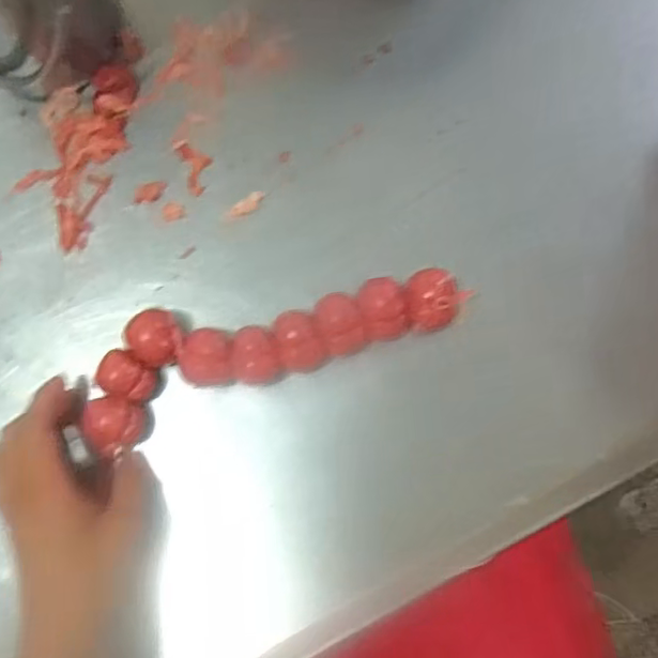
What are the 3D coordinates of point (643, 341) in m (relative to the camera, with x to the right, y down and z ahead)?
(0.208, 0.010, 0.462)

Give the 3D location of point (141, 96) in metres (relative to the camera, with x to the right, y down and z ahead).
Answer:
(-0.139, -0.169, 0.478)

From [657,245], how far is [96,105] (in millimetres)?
403

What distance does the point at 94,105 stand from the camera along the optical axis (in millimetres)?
474

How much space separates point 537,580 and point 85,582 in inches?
11.50

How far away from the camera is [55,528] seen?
1.184 feet

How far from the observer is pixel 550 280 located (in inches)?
18.42

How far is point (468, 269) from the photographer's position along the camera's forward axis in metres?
0.48

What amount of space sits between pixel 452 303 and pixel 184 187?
0.20 meters

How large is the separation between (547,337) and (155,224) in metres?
0.28

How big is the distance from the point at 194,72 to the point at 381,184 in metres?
0.16

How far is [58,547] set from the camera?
0.36m

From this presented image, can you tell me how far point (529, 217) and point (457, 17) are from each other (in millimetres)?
150

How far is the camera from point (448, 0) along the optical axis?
0.48 meters

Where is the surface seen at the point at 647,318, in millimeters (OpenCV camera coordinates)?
(211, -6, 464)

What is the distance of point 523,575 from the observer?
1.448ft

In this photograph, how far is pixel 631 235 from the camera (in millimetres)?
463

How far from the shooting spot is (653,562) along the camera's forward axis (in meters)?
1.19
